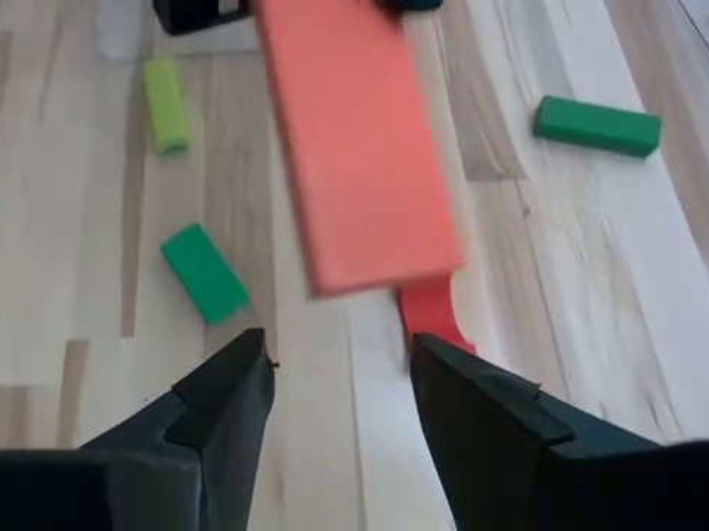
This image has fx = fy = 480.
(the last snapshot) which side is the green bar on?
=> left
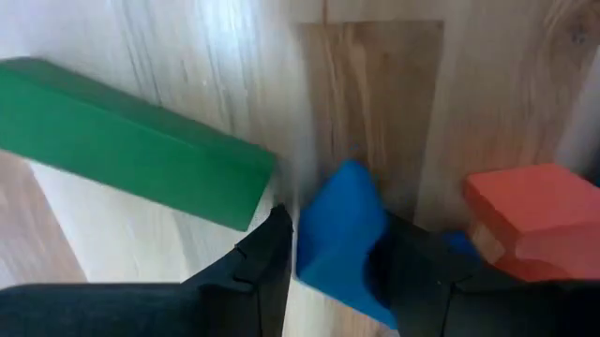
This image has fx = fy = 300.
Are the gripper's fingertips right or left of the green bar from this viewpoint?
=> right
